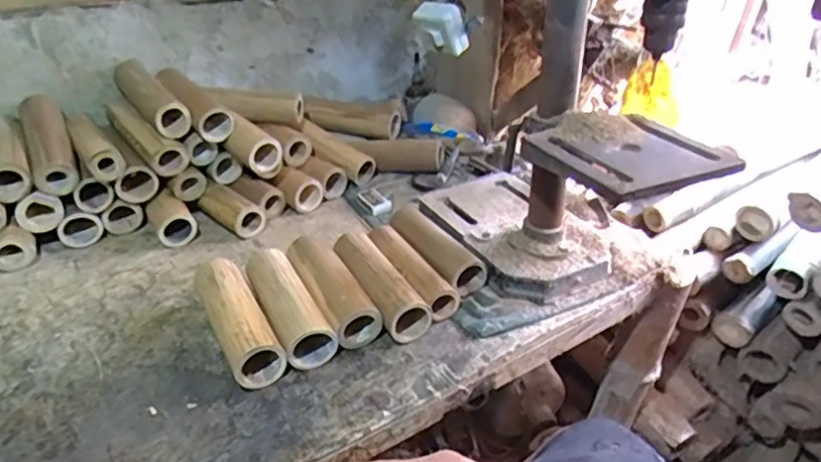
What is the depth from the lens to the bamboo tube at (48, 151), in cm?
85.7
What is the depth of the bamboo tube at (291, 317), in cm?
73.4
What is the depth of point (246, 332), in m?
0.676
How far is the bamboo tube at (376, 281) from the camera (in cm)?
76.7
